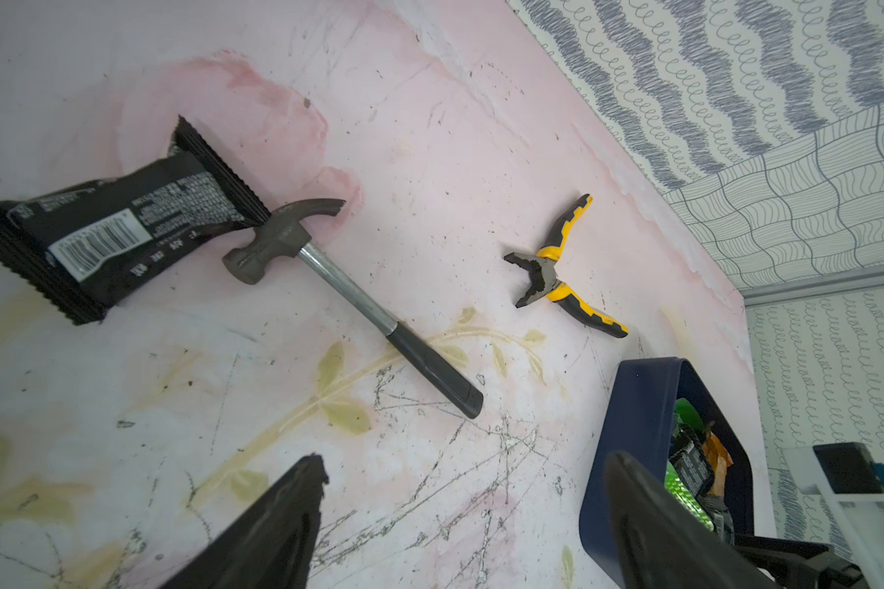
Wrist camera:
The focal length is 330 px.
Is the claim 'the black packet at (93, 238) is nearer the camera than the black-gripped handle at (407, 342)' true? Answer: yes
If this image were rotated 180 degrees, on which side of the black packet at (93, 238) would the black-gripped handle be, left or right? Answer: left
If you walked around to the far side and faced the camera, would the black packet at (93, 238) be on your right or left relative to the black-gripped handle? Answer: right
